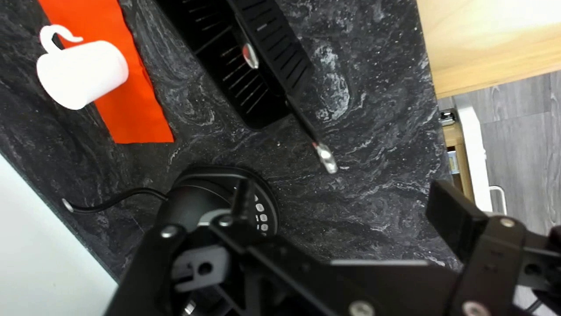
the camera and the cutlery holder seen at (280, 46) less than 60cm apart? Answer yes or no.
Yes.
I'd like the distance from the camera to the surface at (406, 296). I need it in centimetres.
8.4
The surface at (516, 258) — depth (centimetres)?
8.9
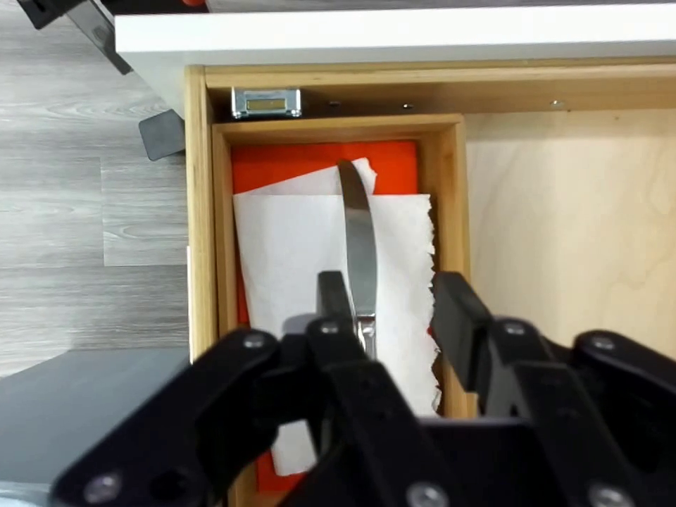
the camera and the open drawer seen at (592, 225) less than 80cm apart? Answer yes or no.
Yes.
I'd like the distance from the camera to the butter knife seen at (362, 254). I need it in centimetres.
36.5
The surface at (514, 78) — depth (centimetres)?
29.3
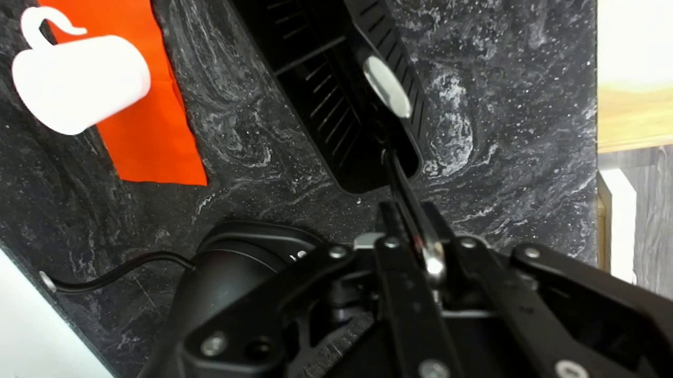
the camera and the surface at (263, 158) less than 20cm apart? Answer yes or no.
No.
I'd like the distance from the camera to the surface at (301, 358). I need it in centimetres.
10.3
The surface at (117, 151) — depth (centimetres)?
45.1
